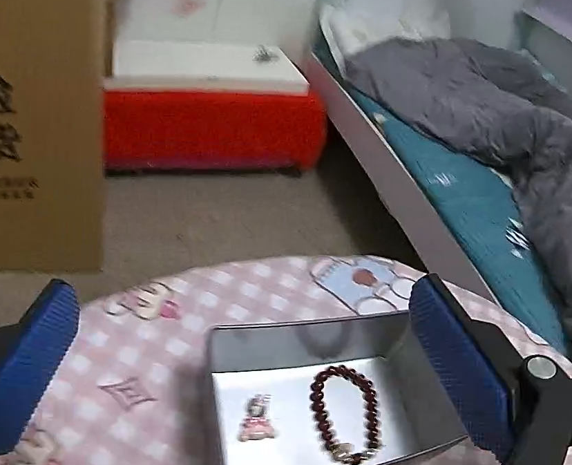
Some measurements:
<question>Which is more close to camera, the surface at x=88, y=141 or the surface at x=517, y=130?</question>
<answer>The surface at x=88, y=141.</answer>
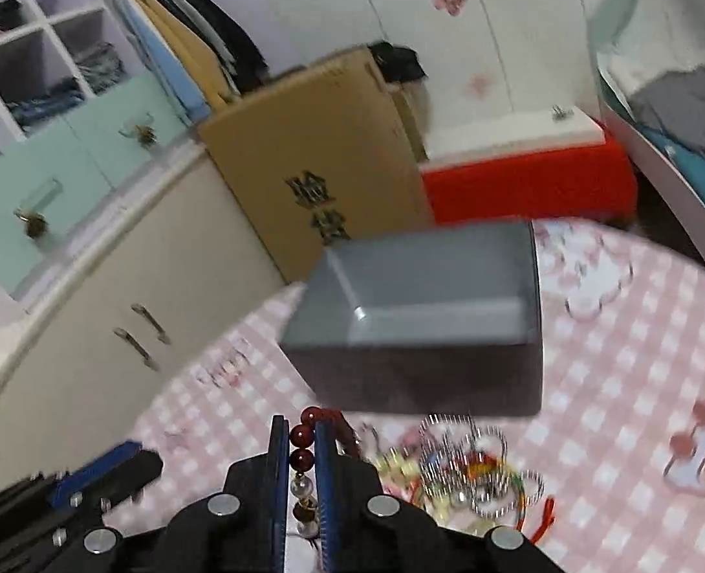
<question>Which is more close to camera, the surface at x=382, y=219 or the surface at x=152, y=362?</question>
<answer>The surface at x=152, y=362.</answer>
